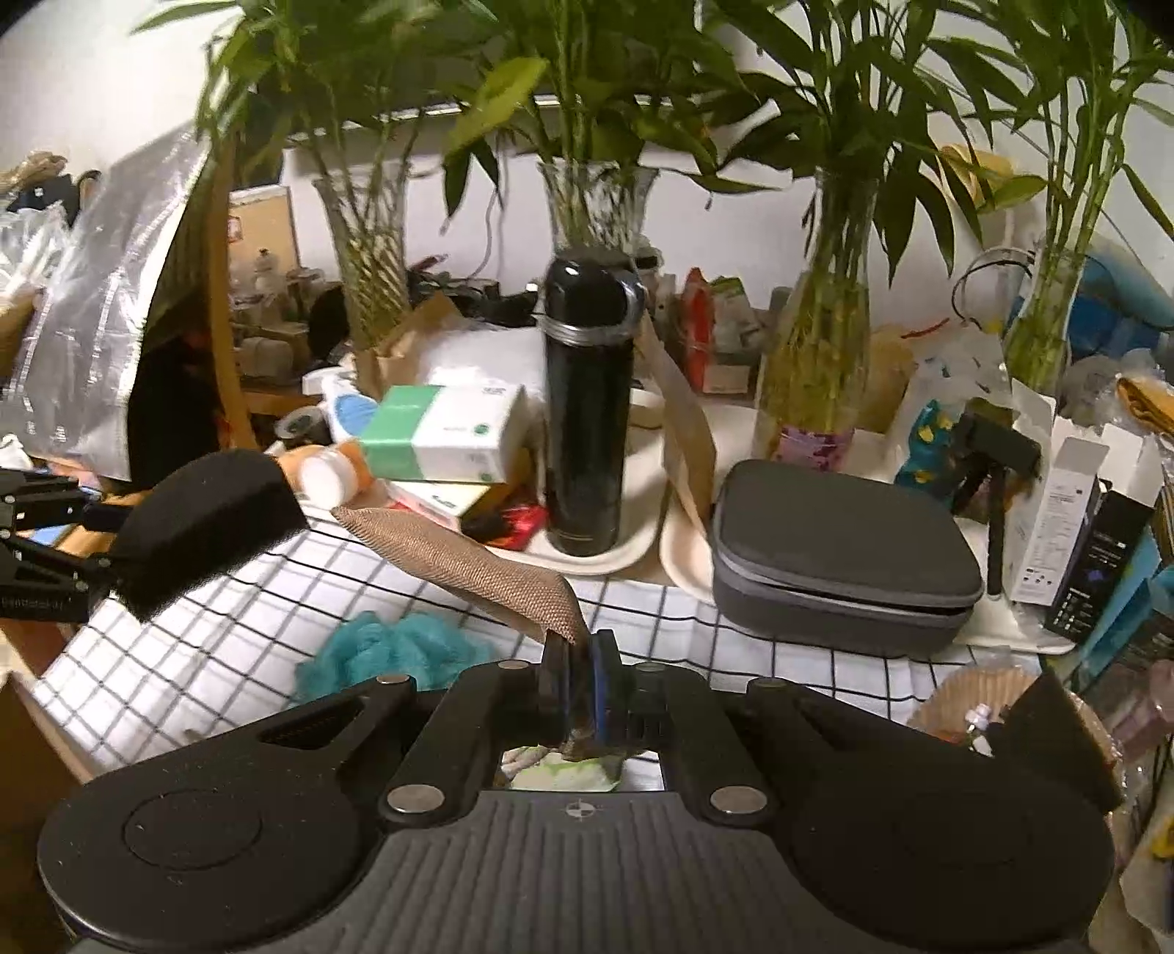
Looking at the picture, what's the actual width of the tall black flask? 0.057 meters.
